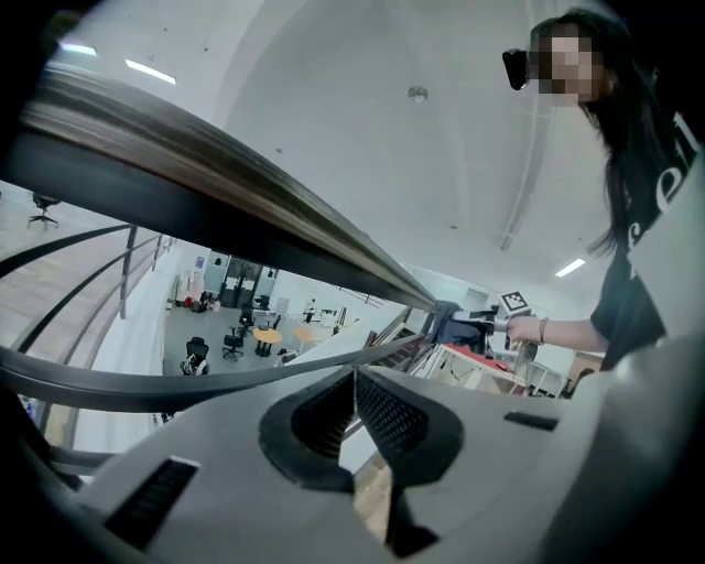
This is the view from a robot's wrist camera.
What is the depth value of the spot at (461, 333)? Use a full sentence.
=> The spot at (461, 333) lies at roughly 1.2 feet from the camera.
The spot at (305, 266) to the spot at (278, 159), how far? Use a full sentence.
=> distance from the spot at (305, 266) to the spot at (278, 159) is roughly 16.7 feet
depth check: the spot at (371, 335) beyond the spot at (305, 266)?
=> yes
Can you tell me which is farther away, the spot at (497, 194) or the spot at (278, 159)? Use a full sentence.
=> Measured from the camera, the farther of the spot at (497, 194) and the spot at (278, 159) is the spot at (278, 159).
